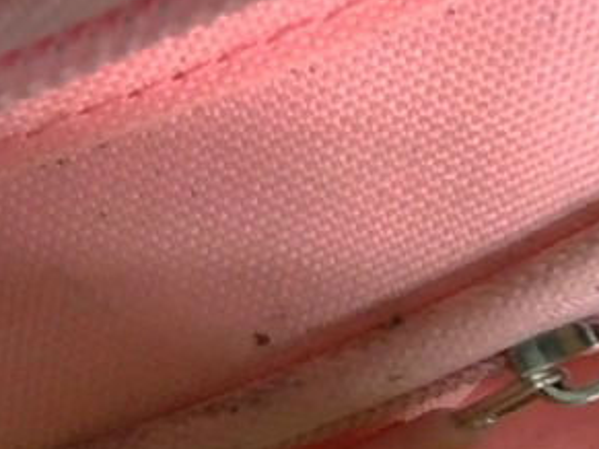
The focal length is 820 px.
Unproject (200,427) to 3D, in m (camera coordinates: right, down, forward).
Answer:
(-0.008, 0.016, 0.066)

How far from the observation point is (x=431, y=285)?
64 mm

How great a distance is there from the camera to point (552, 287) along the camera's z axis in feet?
0.21

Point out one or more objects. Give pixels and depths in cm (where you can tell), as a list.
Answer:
- small metal ring [581, 365]
- student bag [250, 114]: 5.6 cm

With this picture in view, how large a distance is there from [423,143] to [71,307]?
0.093 ft

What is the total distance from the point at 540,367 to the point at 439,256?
16 millimetres

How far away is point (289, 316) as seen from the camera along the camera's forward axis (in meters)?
0.06

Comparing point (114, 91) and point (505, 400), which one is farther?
point (505, 400)

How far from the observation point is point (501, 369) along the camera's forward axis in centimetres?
7.1

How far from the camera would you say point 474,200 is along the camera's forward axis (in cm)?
6.2

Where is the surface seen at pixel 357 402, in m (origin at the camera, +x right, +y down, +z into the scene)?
(0.005, 0.014, 0.066)

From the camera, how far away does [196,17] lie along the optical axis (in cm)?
5.1

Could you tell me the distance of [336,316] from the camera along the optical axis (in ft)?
0.21

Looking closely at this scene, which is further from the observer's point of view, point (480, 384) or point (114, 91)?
point (480, 384)

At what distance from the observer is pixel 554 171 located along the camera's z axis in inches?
2.43
